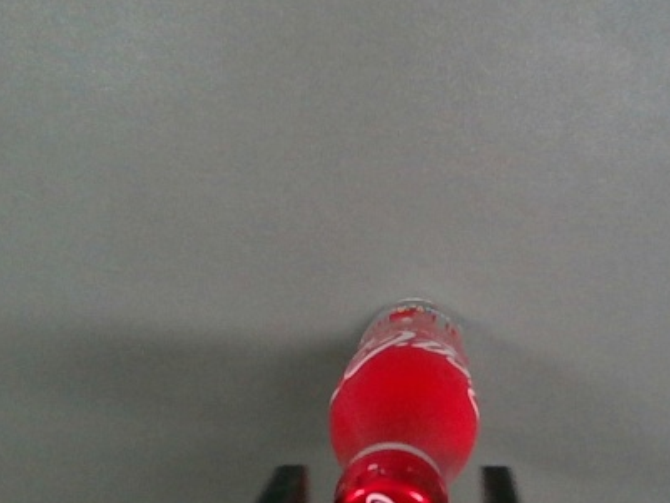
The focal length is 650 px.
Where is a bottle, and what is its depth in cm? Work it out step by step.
Pixel: (405, 415)
Endpoints: (331, 442), (473, 442)
Span in the image = 473 - 331 = 142 px
Actual span ≈ 4.2 cm
Distance = focal length · actual span / span in the image = 650 · 4.2 / 142 = 19.2 cm
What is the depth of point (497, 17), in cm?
30.4
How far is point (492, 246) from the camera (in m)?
0.314
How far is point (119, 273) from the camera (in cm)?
31.6
